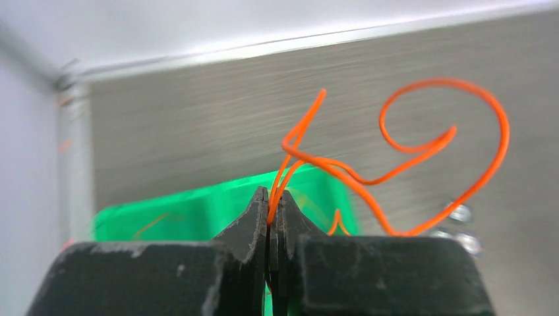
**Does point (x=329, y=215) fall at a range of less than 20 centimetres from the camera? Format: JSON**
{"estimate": false}

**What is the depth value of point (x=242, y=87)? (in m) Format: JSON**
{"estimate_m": 0.494}

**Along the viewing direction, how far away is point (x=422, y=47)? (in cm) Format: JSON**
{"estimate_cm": 54.1}

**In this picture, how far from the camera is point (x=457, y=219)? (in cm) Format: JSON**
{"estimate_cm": 45.0}

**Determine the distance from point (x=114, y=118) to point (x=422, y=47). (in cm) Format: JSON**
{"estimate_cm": 56.9}

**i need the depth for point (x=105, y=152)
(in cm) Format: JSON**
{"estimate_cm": 44.8}

